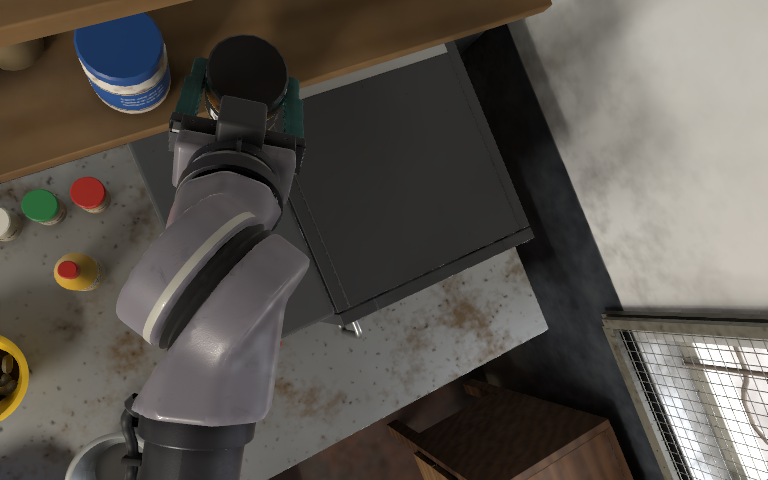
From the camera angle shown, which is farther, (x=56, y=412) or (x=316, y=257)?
(x=56, y=412)

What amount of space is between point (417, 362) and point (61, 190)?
0.742 meters

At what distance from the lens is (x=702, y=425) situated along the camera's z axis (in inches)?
50.60

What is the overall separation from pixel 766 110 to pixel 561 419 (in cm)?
92.8

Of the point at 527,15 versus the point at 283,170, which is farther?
the point at 527,15

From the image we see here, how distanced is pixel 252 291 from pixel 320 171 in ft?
1.960

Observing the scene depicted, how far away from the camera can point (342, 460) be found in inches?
75.73

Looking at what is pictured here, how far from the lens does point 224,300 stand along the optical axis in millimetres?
283

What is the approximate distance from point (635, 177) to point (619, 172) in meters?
0.039

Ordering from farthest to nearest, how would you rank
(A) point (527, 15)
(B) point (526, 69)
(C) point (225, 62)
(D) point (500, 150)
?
(D) point (500, 150), (B) point (526, 69), (A) point (527, 15), (C) point (225, 62)

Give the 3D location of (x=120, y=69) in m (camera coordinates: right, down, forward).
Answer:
(-0.208, -0.135, 0.453)

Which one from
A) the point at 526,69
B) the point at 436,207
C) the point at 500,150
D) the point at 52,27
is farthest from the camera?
the point at 500,150

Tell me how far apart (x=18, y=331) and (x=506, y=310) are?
3.048ft

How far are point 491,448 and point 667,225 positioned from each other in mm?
743

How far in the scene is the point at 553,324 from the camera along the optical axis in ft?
5.071

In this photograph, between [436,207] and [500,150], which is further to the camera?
[500,150]

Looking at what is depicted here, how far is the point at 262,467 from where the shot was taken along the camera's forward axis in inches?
42.02

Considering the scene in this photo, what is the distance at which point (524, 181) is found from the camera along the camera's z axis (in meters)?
1.412

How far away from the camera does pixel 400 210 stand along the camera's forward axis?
90.0 cm

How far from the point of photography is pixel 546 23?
1137mm

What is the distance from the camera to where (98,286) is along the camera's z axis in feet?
3.320

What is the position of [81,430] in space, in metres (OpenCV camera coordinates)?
(-0.520, 0.328, 0.986)

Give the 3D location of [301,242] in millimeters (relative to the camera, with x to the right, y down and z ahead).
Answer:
(-122, 4, 849)
